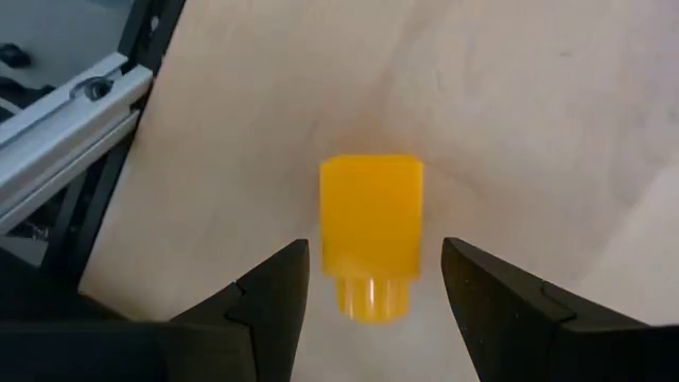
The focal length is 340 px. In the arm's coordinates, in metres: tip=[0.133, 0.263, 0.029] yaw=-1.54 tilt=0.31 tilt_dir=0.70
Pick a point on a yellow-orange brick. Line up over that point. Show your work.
Yellow-orange brick: at (371, 246)
Where the gripper would land: (373, 251)
Gap right in the picture ≈ -0.001 m
Gap up in the picture ≈ 0.003 m
Picture right, in the arm's axes = (cos(yaw), sin(yaw)) = (cos(-1.54), sin(-1.54)) = (0.031, -1.000)
Picture up, in the arm's axes = (-sin(yaw), cos(yaw)) = (1.000, 0.031)
Move = gap right × picture right + gap up × picture up = -0.001 × (0.031, -1.000) + 0.003 × (1.000, 0.031) = (0.003, 0.001) m
New position = tip + move = (0.133, 0.263) + (0.003, 0.001) = (0.136, 0.264) m
Length of the move = √(0.003² + 0.001²) = 0.003 m
Lined up to begin with (within 0.02 m)? 0.003 < 0.02, so yes
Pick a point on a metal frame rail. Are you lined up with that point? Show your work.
Metal frame rail: at (64, 127)
Where the gripper would land: (373, 251)
Gap right in the picture ≈ -0.110 m
Gap up in the picture ≈ 0.039 m
Picture right, in the arm's axes = (cos(yaw), sin(yaw)) = (cos(-1.54), sin(-1.54)) = (0.031, -1.000)
Picture up, in the arm's axes = (-sin(yaw), cos(yaw)) = (1.000, 0.031)
Move = gap right × picture right + gap up × picture up = -0.110 × (0.031, -1.000) + 0.039 × (1.000, 0.031) = (0.036, 0.111) m
New position = tip + move = (0.133, 0.263) + (0.036, 0.111) = (0.169, 0.374) m
Length of the move = √(0.036² + 0.111²) = 0.117 m
Lined up (within 0.02 m)? 0.117 ≥ 0.02, so no
